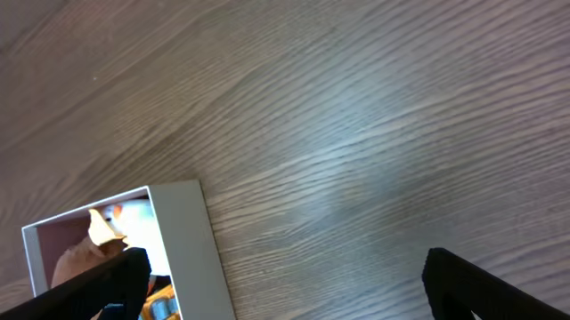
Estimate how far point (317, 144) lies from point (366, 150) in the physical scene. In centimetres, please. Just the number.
5.4
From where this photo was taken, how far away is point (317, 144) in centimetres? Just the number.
33.0
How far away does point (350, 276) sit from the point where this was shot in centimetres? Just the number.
31.9
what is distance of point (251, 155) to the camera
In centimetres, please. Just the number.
35.3
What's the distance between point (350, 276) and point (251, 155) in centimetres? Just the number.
17.9
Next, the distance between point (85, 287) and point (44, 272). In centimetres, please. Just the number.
37.6
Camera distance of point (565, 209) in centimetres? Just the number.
26.4
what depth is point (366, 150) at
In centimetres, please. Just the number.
31.5
